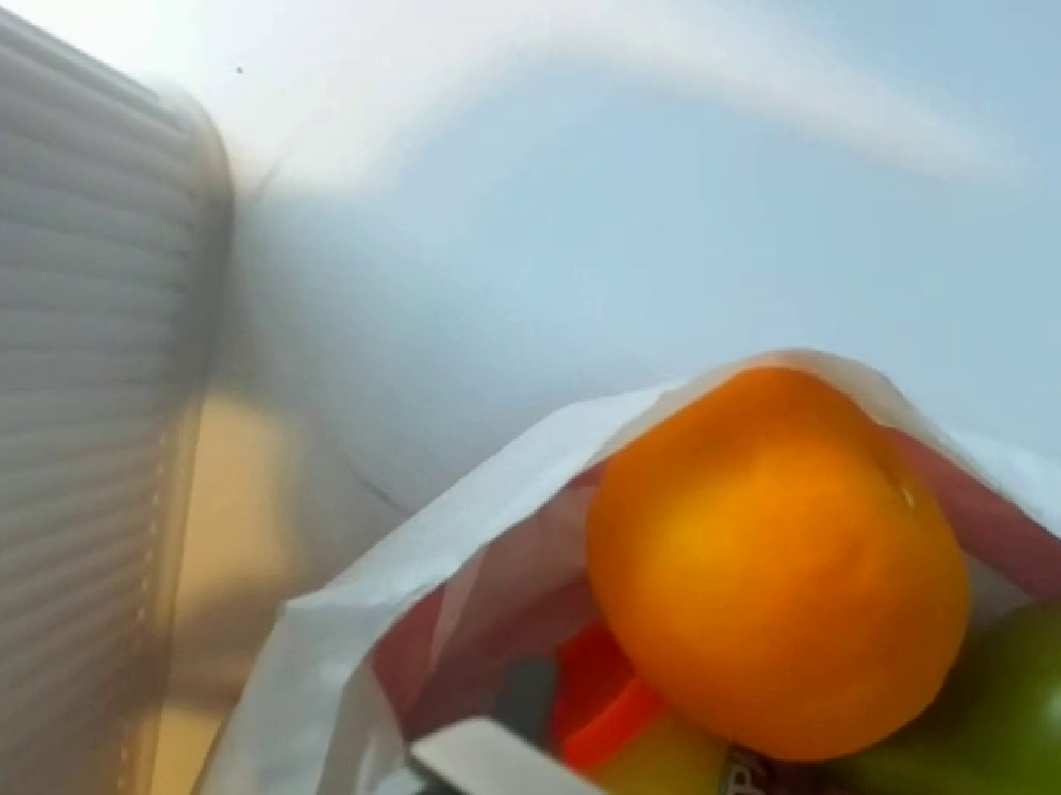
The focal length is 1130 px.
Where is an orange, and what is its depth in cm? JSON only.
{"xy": [778, 568], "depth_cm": 18.6}
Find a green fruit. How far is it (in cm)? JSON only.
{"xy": [1026, 758], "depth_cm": 22.1}
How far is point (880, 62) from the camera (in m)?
0.255
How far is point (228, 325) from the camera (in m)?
0.253
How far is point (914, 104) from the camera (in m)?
0.256
